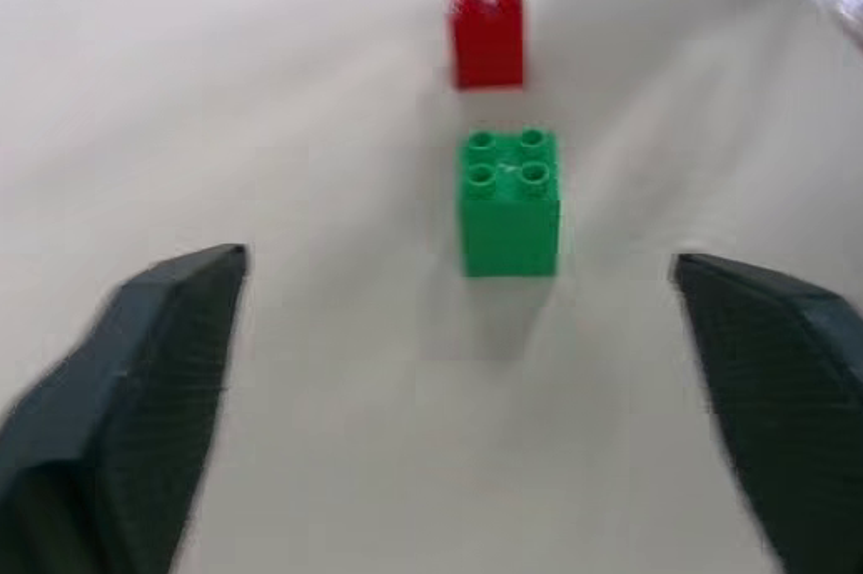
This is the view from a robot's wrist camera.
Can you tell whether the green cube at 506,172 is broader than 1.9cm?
yes
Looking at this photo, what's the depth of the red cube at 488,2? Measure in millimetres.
approximately 271mm
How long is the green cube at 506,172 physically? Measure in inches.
approximately 1.8in
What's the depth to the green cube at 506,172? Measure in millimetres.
approximately 207mm
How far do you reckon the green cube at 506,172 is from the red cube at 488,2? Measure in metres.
approximately 0.099m
